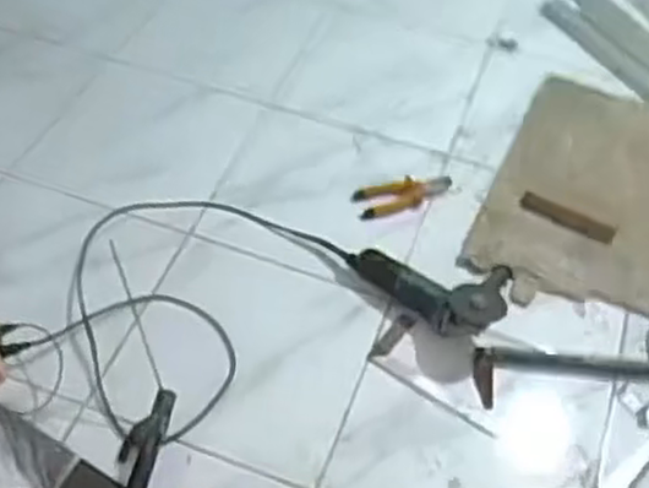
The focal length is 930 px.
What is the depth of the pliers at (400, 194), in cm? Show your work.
Opposite edges: (351, 201), (449, 176)
True span across the view ~ 20.4 cm
Apparent span = sqrt((449 - 351)**2 + (201 - 176)**2) = 101 px
Depth = focal length * true span / apparent span = 930 * 20.4 / 101 = 187.8 cm
